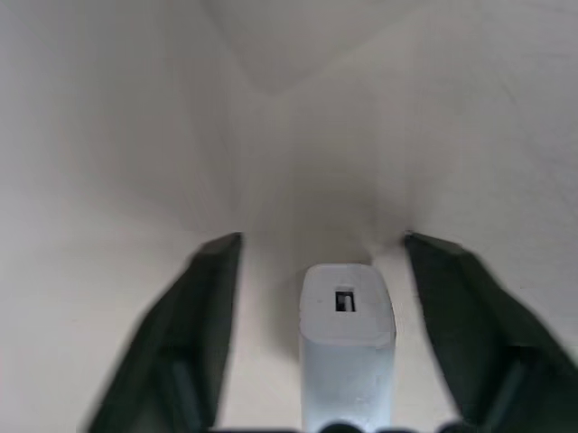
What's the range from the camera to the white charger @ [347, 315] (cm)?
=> Around 9.2 cm.
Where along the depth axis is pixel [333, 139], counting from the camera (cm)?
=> Around 10.0 cm.
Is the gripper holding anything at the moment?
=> Nothing that can be seen
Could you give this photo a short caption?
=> White block between open gripper fingers
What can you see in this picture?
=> Two dark gripper fingers, a white block with a small rectangular port, and the corner of a pale grey object on a light surface.
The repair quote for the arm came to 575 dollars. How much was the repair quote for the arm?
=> 575 dollars
